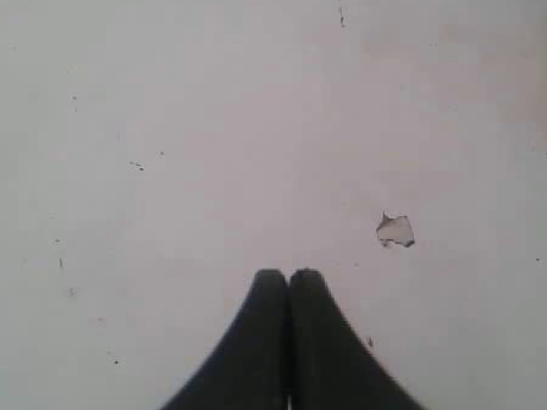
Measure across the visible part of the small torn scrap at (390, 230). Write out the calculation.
Physical size ≈ 2.0 cm
Edges: (376, 230), (412, 230)
Size in pixels = 412 − 376 = 36 px
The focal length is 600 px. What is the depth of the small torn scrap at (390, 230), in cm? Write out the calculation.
Depth = focal length × physical size ÷ size in pixels = 600 × 2.0 ÷ 36 = 33.3 cm
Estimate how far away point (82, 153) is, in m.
0.32
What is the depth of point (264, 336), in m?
0.09
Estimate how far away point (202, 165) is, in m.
0.33
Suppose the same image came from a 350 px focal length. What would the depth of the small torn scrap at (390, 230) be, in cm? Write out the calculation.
Depth = focal length × physical size ÷ size in pixels = 350 × 2.0 ÷ 36 = 19.4 cm
